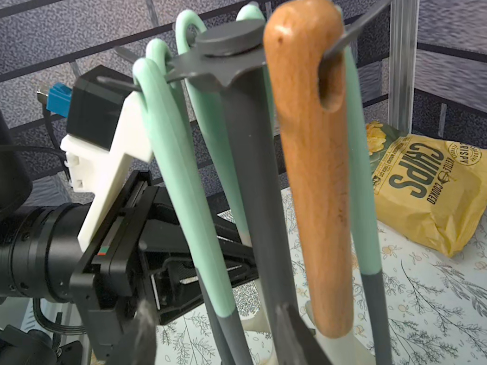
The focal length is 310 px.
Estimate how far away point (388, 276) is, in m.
0.46
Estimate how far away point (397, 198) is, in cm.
49.7
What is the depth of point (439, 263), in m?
0.46
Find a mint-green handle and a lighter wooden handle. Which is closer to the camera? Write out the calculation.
Mint-green handle: at (162, 119), depth ≈ 10.6 cm
Lighter wooden handle: at (305, 26), depth ≈ 7.7 cm
Compare the depths: 7.7 < 10.6
Closer: lighter wooden handle
